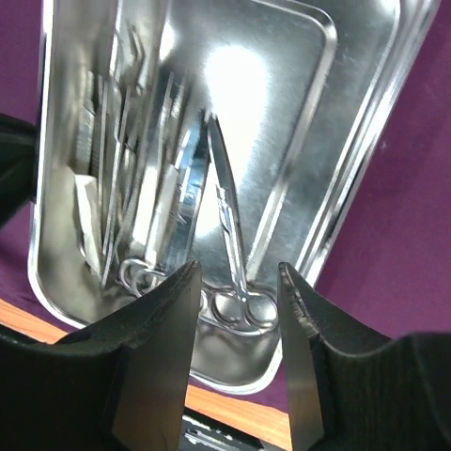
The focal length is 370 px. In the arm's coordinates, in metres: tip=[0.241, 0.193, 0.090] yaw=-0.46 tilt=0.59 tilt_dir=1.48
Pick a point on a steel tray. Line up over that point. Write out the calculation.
Steel tray: at (301, 77)
Going straight down, the gripper lands at: (272, 218)
Gap right in the picture ≈ 0.014 m
Gap up in the picture ≈ 0.078 m
Picture right, in the arm's axes = (cos(yaw), sin(yaw)) = (cos(-0.46), sin(-0.46)) = (0.896, -0.444)
Picture up, in the arm's axes = (-sin(yaw), cos(yaw)) = (0.444, 0.896)
Move = gap right × picture right + gap up × picture up = 0.014 × (0.896, -0.444) + 0.078 × (0.444, 0.896) = (0.047, 0.064) m
New position = tip + move = (0.241, 0.193) + (0.047, 0.064) = (0.288, 0.257) m
Length of the move = √(0.047² + 0.064²) = 0.079 m
Lined up already (within 0.02 m)? 0.079 ≥ 0.02, so no
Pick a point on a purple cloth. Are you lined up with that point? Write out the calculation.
Purple cloth: at (447, 241)
Going straight down, the gripper lands at: (272, 218)
Gap right in the picture ≈ 0.097 m
Gap up in the picture ≈ -0.006 m
Picture right, in the arm's axes = (cos(yaw), sin(yaw)) = (cos(-0.46), sin(-0.46)) = (0.896, -0.444)
Picture up, in the arm's axes = (-sin(yaw), cos(yaw)) = (0.444, 0.896)
Move = gap right × picture right + gap up × picture up = 0.097 × (0.896, -0.444) + (-0.006) × (0.444, 0.896) = (0.084, -0.048) m
New position = tip + move = (0.241, 0.193) + (0.084, -0.048) = (0.325, 0.145) m
Length of the move = √(0.084² + (-0.048)²) = 0.097 m
Lined up (within 0.02 m)? 0.097 ≥ 0.02, so no
